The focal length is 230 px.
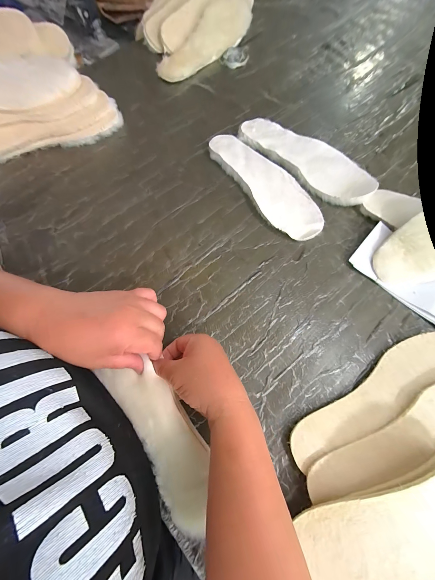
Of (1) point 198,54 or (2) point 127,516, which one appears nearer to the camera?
(2) point 127,516

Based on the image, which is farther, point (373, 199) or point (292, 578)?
point (373, 199)

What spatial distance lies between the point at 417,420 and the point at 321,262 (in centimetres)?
23.1

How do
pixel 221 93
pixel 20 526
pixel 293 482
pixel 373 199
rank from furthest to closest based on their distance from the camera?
pixel 221 93
pixel 373 199
pixel 293 482
pixel 20 526

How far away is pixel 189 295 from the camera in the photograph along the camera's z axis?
35.2cm

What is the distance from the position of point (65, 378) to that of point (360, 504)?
0.303 m

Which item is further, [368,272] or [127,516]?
[368,272]

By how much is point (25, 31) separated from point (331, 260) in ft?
2.183

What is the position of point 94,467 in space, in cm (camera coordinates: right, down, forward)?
(-9.1, 13.0, 16.9)

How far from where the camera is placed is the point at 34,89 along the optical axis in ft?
1.356

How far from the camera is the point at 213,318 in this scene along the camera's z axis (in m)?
0.340

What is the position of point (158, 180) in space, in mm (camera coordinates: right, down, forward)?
(-109, -204, 427)

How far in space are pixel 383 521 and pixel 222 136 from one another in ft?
1.926

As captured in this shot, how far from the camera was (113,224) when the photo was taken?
1.294 ft

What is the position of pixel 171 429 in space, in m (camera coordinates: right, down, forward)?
(-0.051, 0.153, 0.252)

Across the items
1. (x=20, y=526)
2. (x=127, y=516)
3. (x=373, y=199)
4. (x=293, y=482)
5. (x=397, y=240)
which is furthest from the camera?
(x=373, y=199)

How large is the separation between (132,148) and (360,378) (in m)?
0.562

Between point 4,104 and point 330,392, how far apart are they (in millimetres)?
706

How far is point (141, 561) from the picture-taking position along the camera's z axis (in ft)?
0.530

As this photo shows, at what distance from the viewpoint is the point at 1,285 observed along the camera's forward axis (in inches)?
9.40

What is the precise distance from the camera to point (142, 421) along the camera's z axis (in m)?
0.259

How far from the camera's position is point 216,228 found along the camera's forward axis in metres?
0.395

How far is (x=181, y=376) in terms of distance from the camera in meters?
0.232
